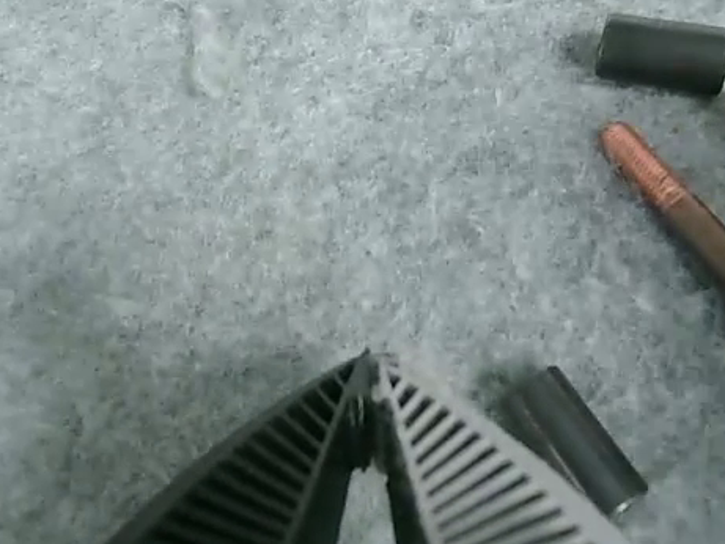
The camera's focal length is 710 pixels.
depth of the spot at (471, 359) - 18.0 centimetres
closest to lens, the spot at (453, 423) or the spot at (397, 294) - The spot at (453, 423)
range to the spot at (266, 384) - 19.0 centimetres
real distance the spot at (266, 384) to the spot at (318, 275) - 3.3 centimetres
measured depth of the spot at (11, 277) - 22.3 centimetres
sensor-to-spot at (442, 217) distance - 19.8 centimetres
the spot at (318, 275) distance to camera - 19.9 centimetres
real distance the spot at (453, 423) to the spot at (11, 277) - 16.8 centimetres
